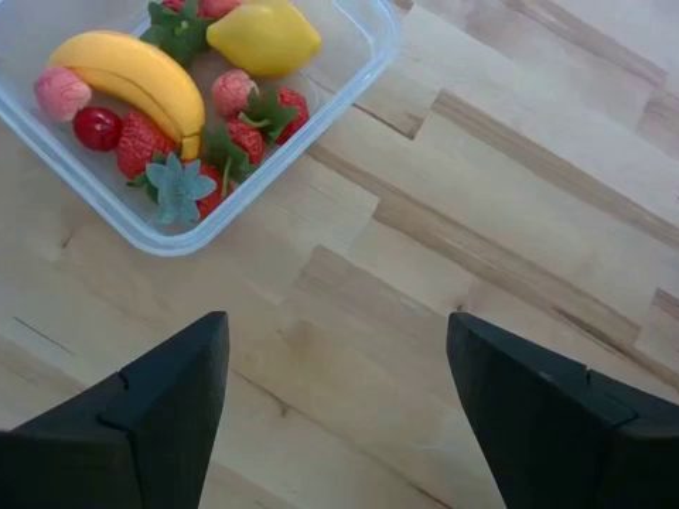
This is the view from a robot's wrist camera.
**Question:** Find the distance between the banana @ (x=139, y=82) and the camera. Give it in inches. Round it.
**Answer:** 9 inches

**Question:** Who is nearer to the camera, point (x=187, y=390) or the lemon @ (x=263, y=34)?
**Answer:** Point (x=187, y=390)

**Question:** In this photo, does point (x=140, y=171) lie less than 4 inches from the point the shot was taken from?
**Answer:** No

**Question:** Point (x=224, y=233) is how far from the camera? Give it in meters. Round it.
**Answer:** 0.27 meters

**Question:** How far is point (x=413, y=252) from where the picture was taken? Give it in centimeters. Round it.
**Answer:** 28 centimeters

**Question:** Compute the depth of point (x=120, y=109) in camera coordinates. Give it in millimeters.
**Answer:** 248 millimeters

